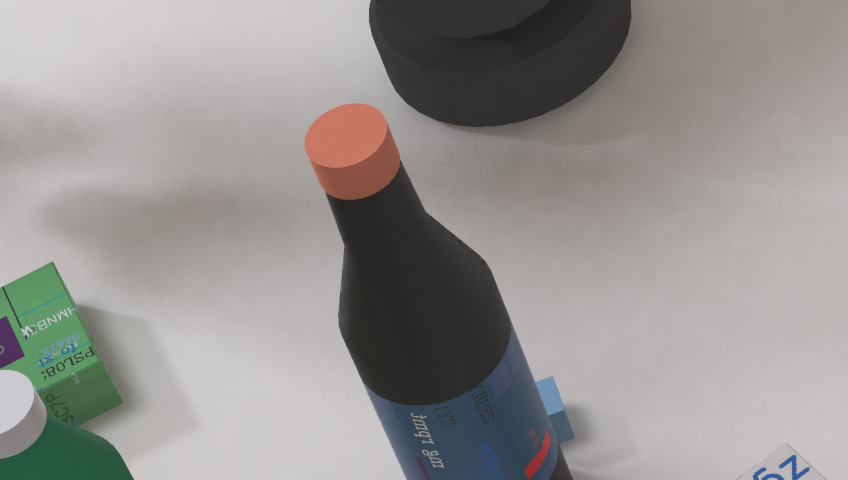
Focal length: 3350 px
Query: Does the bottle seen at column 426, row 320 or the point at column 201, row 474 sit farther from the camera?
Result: the point at column 201, row 474
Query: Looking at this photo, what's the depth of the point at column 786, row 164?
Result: 1.41 m
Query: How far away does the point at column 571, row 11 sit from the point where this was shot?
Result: 1.46 m
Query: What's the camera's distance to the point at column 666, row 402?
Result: 1.35 m
